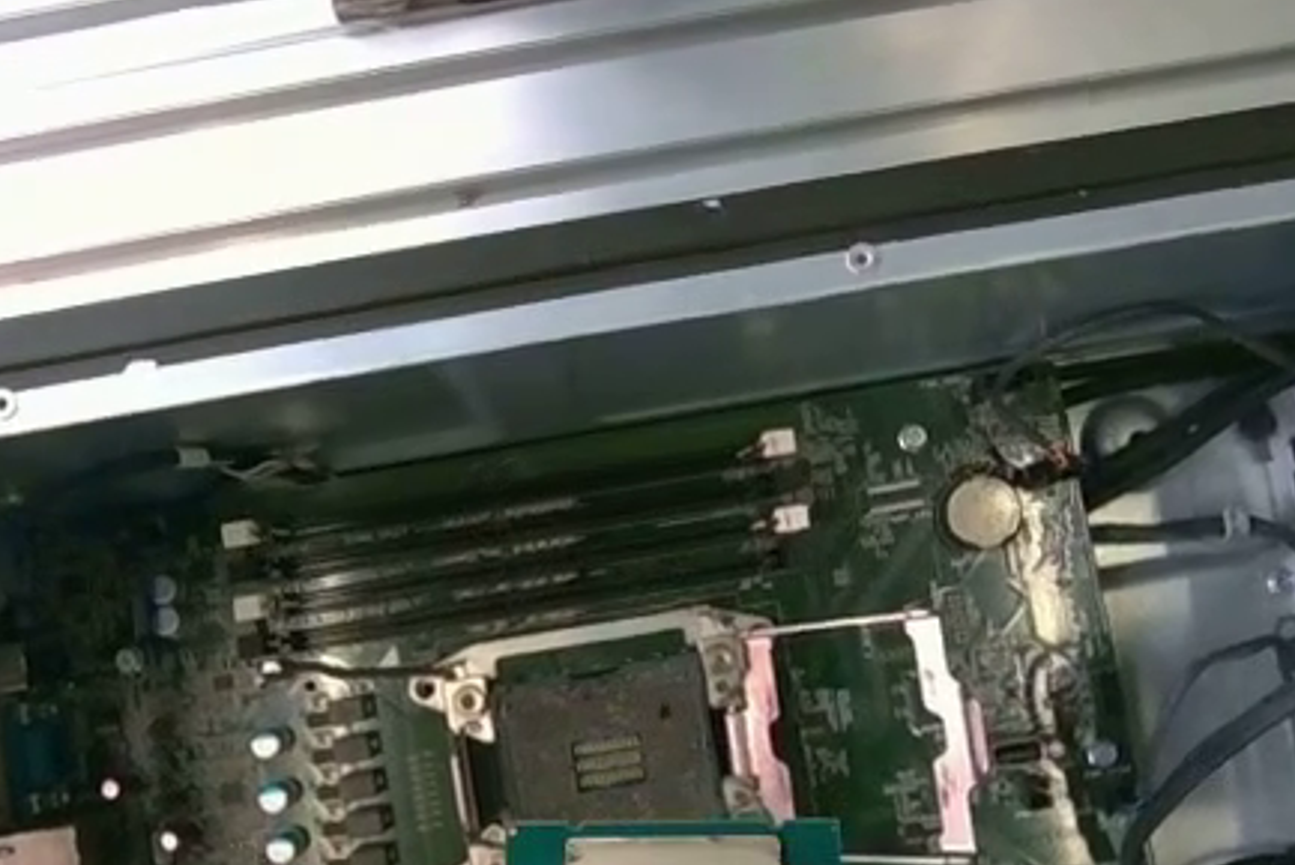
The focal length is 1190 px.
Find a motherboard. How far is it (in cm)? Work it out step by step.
Location: (288, 716)
Edges: (1, 742), (1123, 738)
Span in the image = √((1123 - 1)² + (742 - 738)²) = 1122 px
Actual span ≈ 30.7 cm
Distance = focal length · actual span / span in the image = 1190 · 30.7 / 1122 = 32.6 cm
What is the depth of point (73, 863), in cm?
30.1
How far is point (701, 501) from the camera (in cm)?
33.1
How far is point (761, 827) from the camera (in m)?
0.17
